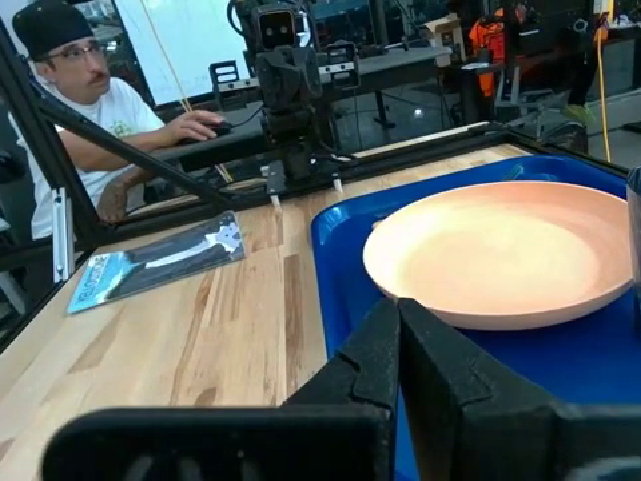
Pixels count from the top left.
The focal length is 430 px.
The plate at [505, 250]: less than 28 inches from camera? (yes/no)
yes

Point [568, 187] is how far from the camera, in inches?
16.8 inches

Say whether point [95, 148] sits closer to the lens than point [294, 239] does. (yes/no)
no

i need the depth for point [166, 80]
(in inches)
116.6 inches

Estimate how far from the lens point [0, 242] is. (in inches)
32.2 inches

